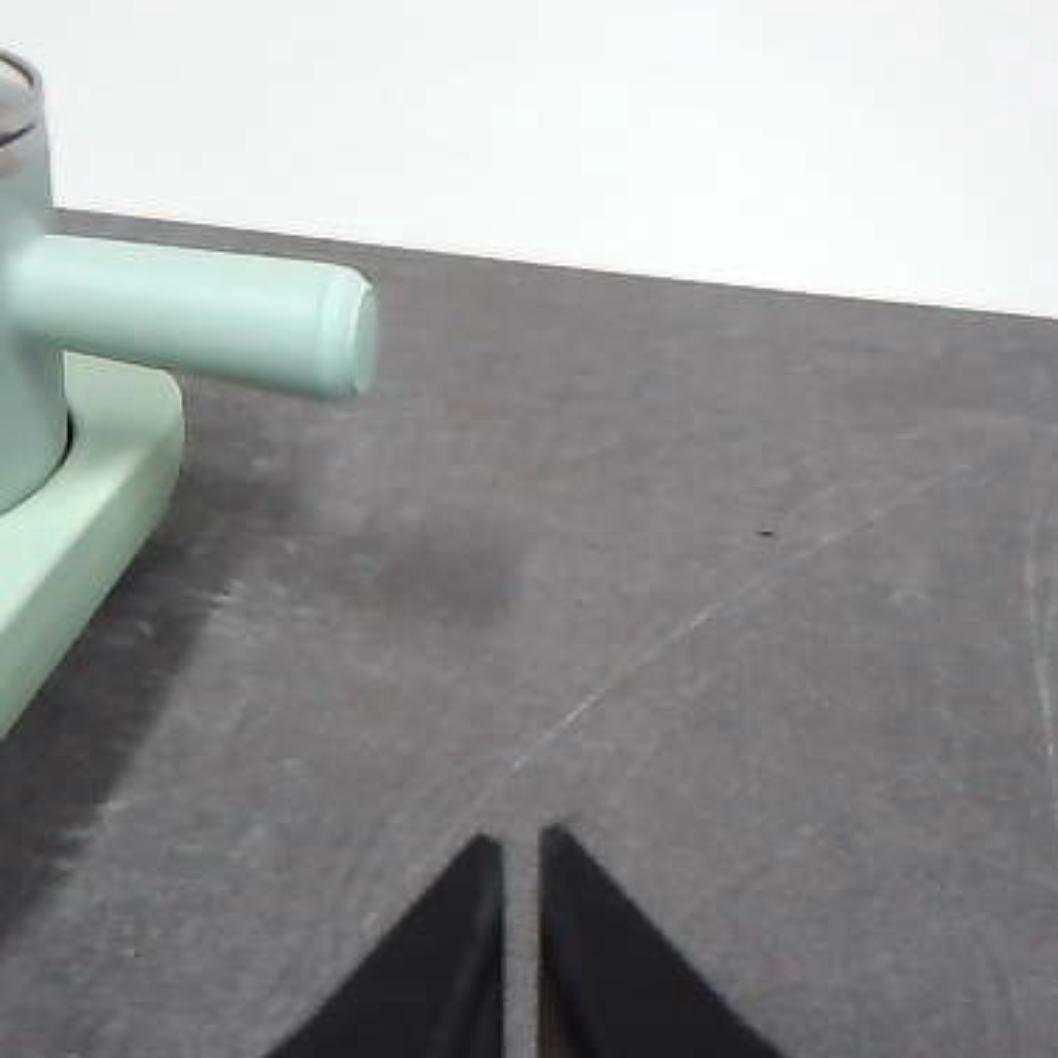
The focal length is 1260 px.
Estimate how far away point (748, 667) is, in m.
0.386
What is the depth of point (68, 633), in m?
0.316
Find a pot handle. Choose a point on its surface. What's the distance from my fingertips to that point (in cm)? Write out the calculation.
Where the fingertips would meet: pixel (525, 875), depth ≈ 12.3 cm
Pot handle: pixel (289, 326), depth ≈ 28.7 cm
Ahead = object depth - fingertip depth = 28.7 - 12.3 = 16.4 cm
Right of the fingertips ≈ -5.2 cm
Down from the fingertips ≈ -8.6 cm
Straight-line distance = sqrt(ahead^2 + right^2 + down^2) = sqrt(16.4^2 + (-5.2)^2 + (-8.6)^2) = 19.2 cm
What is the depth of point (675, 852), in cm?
31.5
